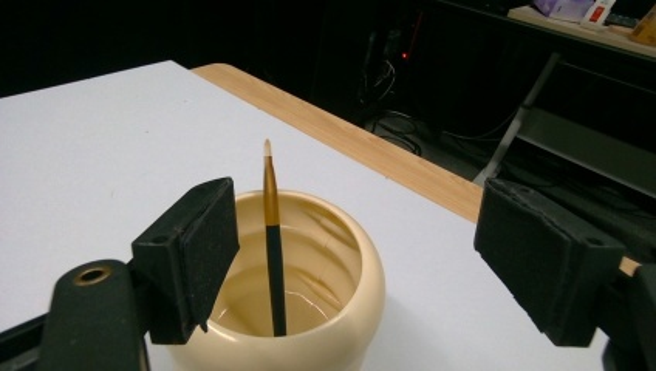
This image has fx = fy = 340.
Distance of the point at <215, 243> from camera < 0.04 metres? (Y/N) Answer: N
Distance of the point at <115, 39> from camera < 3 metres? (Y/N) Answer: Y
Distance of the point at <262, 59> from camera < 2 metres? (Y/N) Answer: Y
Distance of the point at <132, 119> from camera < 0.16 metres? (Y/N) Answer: N
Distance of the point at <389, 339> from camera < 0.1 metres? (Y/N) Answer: N
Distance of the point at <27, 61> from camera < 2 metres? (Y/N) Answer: Y
